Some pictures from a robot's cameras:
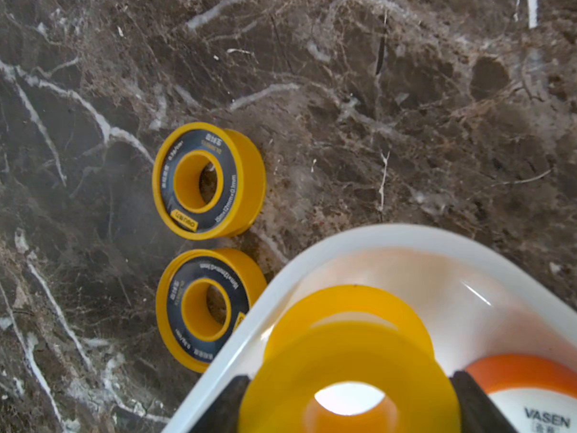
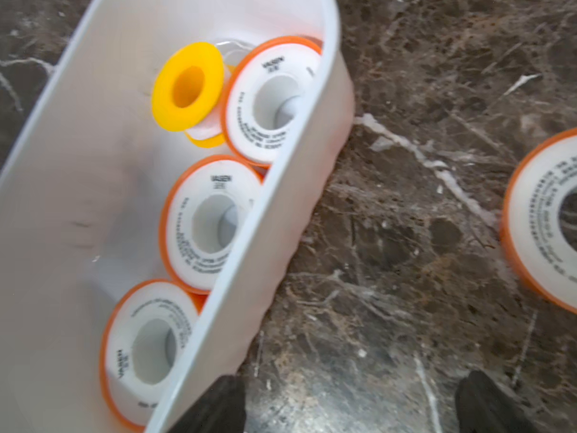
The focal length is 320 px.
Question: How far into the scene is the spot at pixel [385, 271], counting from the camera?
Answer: 164mm

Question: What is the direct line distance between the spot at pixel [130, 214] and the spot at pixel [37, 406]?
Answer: 112mm

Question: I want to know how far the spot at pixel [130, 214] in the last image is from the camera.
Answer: 258mm

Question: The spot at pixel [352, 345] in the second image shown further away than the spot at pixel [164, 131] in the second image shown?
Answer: nope

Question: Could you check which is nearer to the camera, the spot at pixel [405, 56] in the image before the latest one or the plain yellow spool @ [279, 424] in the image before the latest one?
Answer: the plain yellow spool @ [279, 424] in the image before the latest one

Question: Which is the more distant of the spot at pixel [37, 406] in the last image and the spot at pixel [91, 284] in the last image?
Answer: the spot at pixel [91, 284] in the last image

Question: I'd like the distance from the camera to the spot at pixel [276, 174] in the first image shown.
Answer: 171mm

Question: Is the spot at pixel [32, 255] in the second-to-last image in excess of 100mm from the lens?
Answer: yep

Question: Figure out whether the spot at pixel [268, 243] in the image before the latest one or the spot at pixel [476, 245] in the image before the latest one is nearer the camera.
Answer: the spot at pixel [476, 245] in the image before the latest one

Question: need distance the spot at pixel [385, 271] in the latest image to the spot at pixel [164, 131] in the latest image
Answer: 184mm

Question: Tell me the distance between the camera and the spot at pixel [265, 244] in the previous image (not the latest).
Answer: 175mm

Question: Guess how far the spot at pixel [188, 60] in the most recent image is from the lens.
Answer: 220mm

